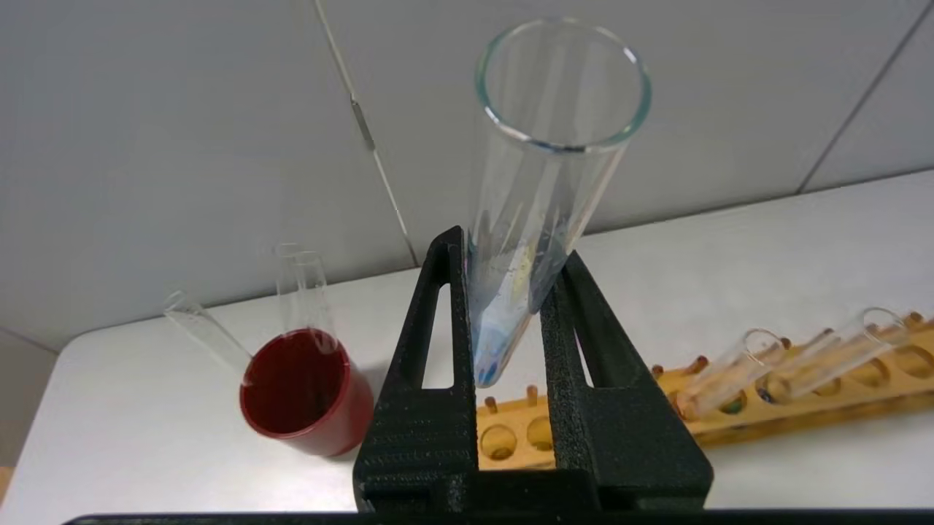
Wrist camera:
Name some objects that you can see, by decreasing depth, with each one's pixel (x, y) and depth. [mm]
red cup: [304, 391], 395 mm
wooden test tube rack: [514, 434], 305 mm

